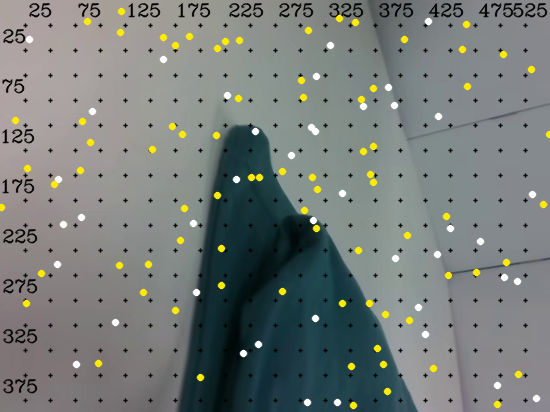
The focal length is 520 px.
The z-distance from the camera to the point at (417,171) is 1.038 metres.
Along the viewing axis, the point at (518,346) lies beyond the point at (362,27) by 0.260 metres.
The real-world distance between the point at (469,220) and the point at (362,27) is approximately 0.532 metres.
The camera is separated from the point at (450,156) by 1.007 metres.
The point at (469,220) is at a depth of 1.092 metres.
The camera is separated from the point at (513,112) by 0.931 metres.
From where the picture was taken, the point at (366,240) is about 0.483 metres away.
